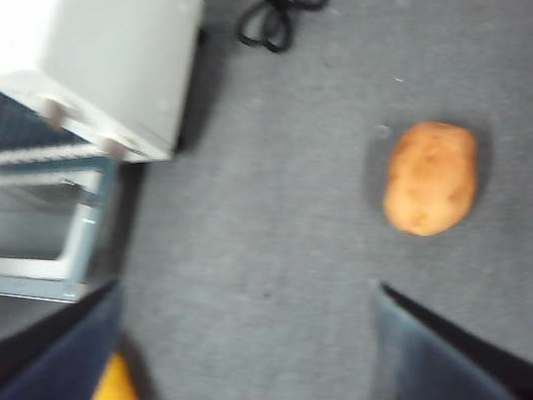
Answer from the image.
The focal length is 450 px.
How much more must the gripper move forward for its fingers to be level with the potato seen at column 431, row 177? 8.0 inches
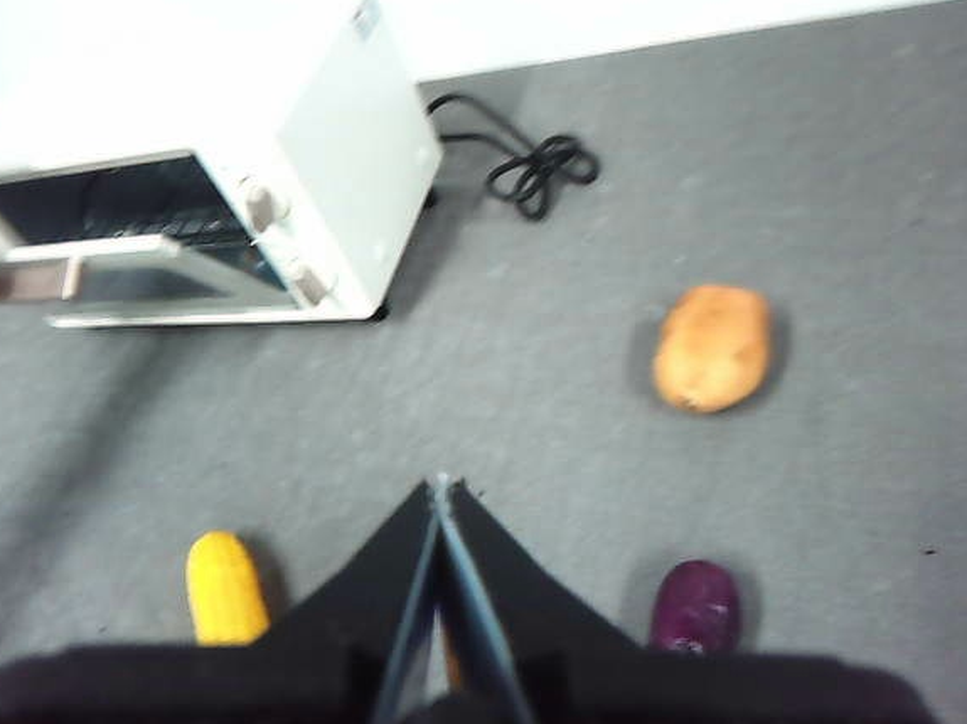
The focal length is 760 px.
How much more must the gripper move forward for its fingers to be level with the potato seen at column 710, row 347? 12.0 inches
